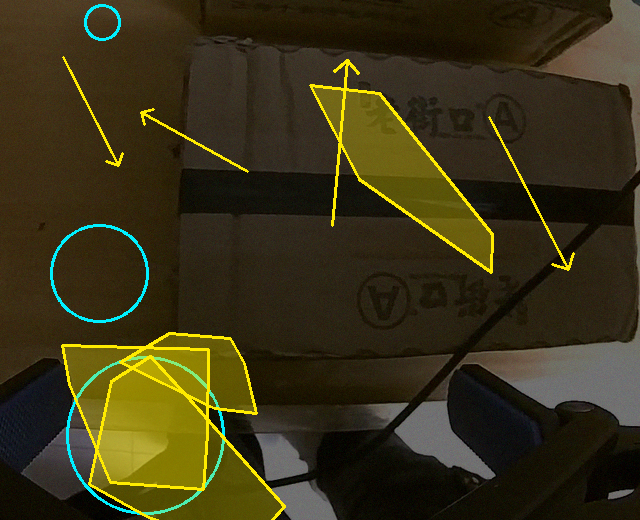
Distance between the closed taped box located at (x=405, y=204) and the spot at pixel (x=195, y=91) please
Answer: approximately 3.9 inches
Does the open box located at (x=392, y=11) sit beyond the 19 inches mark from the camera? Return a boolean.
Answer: false
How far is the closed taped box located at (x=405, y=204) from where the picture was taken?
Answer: approximately 9.8 inches
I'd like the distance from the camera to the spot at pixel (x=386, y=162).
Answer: approximately 9.8 inches
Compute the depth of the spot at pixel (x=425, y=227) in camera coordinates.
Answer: approximately 9.9 inches
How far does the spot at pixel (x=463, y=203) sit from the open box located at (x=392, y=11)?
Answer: approximately 4.5 inches
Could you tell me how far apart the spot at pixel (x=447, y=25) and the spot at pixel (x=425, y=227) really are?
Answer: approximately 5.3 inches
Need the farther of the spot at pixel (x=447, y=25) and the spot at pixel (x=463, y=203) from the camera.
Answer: the spot at pixel (x=447, y=25)
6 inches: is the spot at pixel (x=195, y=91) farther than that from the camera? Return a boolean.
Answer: true
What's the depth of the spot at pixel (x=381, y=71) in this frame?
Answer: approximately 9.9 inches
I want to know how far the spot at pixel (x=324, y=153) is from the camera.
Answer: approximately 9.6 inches
